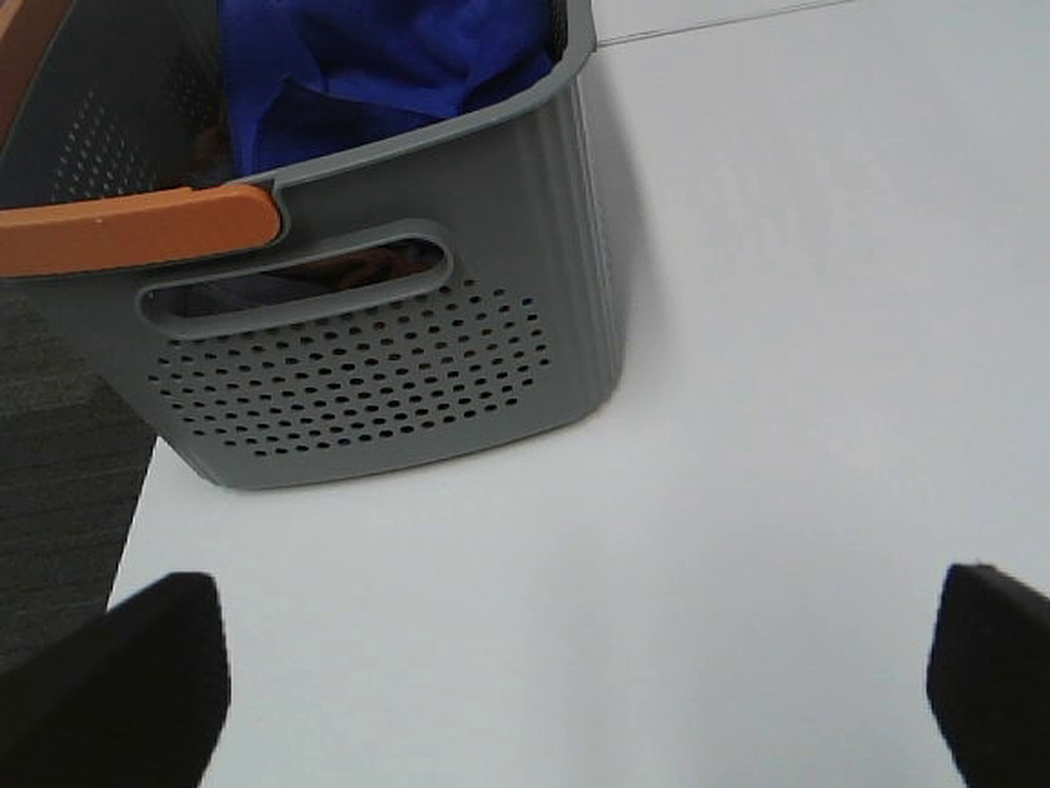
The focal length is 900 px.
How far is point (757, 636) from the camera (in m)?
0.378
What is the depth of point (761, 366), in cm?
47.0
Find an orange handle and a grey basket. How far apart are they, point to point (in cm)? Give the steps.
Orange handle: at (146, 226), depth ~ 30.8 cm
Grey basket: at (363, 381), depth ~ 39.8 cm
Offset across the image ~ 7.3 cm
Depth offset = 39.8 - 30.8 = 9.0 cm
Straight-line distance = sqrt(offset across the image**2 + depth offset**2) = sqrt(7.3**2 + 9.0**2) = 11.6 cm
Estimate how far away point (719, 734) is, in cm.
35.5
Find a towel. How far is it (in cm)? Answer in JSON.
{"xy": [363, 71], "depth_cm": 57.7}
